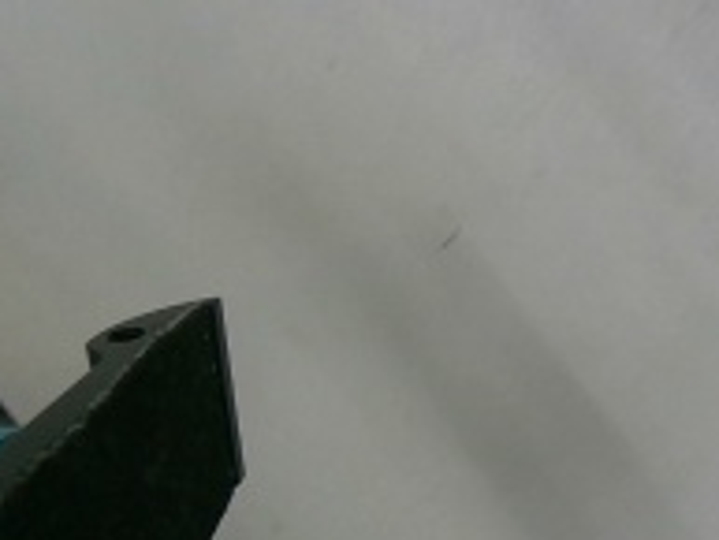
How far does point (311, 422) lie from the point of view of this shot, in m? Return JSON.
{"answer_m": 0.178}
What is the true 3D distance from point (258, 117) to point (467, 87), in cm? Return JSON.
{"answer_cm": 4.5}
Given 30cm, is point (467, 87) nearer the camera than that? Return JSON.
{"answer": true}
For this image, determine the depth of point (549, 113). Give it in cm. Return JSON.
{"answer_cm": 16.5}
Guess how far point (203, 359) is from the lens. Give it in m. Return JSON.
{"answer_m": 0.097}
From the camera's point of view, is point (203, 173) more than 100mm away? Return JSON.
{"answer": true}
